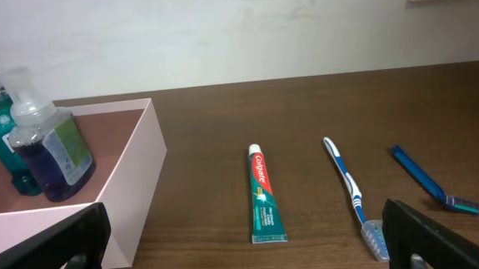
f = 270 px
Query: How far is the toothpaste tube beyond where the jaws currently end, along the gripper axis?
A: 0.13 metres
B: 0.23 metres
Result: A
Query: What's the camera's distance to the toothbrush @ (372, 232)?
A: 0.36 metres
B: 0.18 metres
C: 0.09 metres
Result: C
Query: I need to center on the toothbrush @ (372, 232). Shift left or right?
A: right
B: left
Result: A
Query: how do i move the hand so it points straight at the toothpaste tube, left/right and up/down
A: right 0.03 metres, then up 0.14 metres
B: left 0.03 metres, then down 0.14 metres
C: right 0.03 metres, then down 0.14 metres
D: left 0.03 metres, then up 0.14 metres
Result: C
